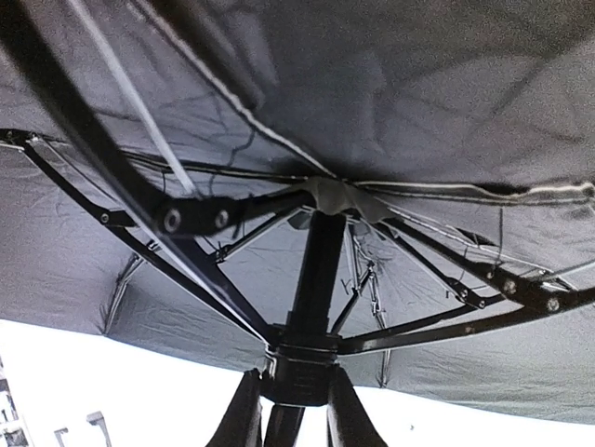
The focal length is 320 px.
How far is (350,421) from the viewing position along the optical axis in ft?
0.208

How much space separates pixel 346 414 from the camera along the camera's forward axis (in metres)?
0.066

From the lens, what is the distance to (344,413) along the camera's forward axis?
0.067m

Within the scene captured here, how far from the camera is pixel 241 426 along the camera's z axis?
6.3 centimetres

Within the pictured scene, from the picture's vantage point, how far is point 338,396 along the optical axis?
0.074 m

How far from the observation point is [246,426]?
0.063m

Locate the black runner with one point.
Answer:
(298,368)
